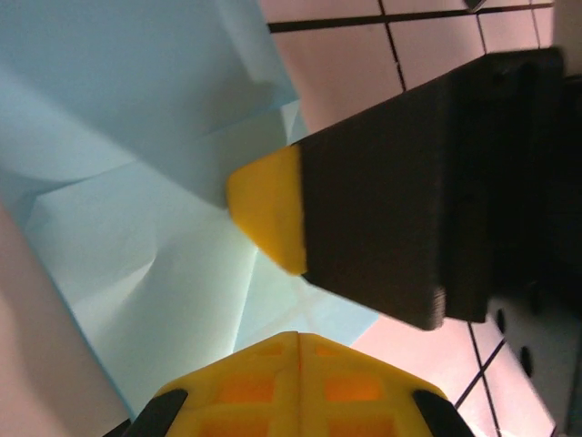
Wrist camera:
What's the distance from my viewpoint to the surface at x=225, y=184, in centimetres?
11.8 cm.
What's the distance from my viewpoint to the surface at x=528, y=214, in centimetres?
7.9 cm.
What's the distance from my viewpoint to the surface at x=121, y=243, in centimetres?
9.9 cm.
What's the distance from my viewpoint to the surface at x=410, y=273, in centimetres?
8.2 cm.
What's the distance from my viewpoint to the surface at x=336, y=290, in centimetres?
8.9 cm.
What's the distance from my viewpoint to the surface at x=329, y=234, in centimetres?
8.6 cm.
